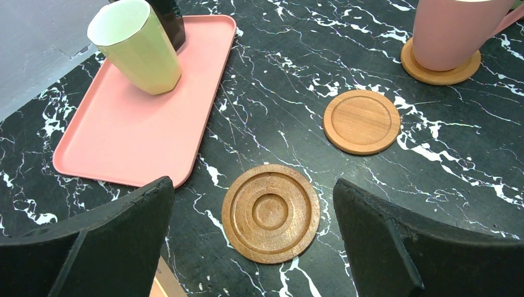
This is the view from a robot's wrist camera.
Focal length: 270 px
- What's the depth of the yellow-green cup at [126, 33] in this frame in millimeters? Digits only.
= 308
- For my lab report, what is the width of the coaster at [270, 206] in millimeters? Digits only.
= 107
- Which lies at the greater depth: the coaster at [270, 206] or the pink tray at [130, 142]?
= pink tray
